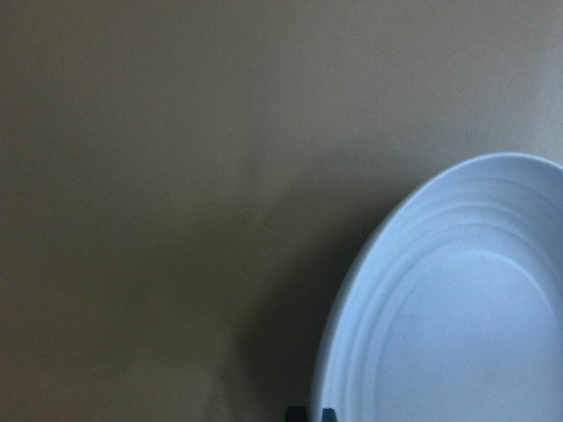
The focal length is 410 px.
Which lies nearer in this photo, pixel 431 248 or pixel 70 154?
pixel 70 154

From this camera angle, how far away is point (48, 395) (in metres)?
0.153

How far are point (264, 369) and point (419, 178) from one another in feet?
0.390

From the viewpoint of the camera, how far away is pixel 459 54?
21.6 cm

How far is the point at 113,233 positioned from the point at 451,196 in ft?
0.492

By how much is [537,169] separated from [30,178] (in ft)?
0.726

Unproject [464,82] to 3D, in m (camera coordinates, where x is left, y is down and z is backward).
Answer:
(-0.097, -0.070, -0.217)

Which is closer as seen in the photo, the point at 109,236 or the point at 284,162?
the point at 109,236

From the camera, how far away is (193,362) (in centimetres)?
17.1

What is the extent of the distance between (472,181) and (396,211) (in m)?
0.044

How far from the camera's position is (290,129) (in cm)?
18.5

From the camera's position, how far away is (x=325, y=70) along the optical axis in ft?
0.627

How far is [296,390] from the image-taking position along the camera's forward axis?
0.605 ft

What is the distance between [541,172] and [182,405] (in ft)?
0.646

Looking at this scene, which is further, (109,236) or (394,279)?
(394,279)

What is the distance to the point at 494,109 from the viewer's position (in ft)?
0.733

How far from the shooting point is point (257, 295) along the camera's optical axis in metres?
0.179

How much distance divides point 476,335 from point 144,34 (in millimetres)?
210

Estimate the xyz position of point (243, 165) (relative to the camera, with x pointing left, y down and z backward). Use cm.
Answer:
(1.7, -2.1, -17.8)

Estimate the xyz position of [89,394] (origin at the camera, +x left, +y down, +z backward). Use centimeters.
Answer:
(7.4, 7.0, -15.8)

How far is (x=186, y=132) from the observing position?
17.0cm
